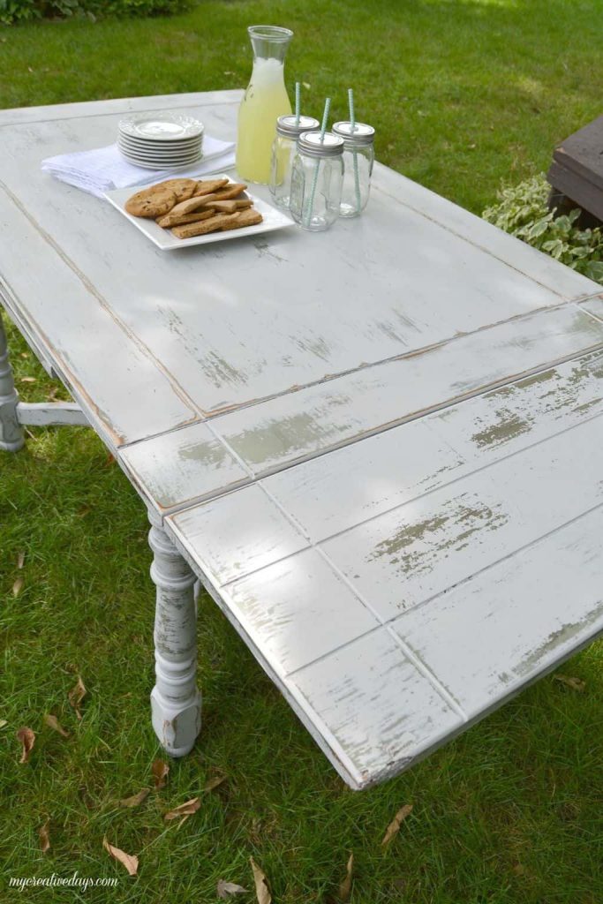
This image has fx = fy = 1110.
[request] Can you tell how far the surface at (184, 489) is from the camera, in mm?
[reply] 1305
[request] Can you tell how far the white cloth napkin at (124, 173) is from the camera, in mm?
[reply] 1850
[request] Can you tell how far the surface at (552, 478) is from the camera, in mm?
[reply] 1370
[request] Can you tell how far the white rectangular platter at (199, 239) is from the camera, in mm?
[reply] 1690
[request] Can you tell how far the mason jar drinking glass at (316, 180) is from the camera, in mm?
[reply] 1717
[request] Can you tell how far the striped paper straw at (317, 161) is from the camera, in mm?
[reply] 1713
